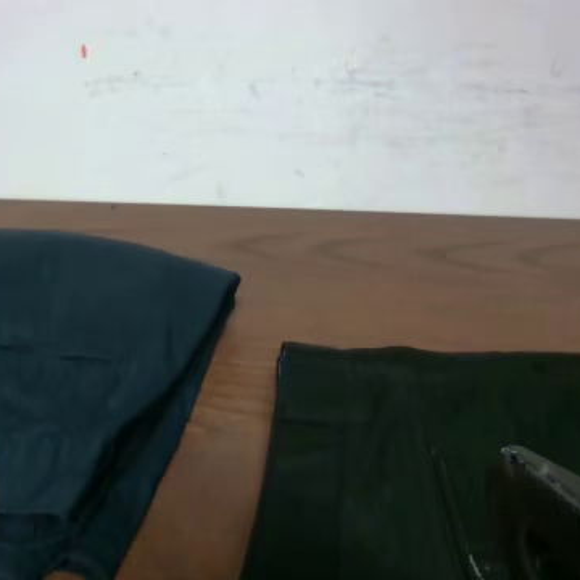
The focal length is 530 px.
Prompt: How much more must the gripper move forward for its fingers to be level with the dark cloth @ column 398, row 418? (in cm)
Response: 18.1 cm

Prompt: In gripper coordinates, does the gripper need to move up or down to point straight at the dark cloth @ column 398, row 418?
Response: down

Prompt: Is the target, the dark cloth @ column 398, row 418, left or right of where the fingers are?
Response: right

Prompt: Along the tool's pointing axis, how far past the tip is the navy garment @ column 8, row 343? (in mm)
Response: 199 mm

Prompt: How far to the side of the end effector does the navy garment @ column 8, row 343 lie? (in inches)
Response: left 5.6 in

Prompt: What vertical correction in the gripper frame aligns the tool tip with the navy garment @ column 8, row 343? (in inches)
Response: down 3.8 in

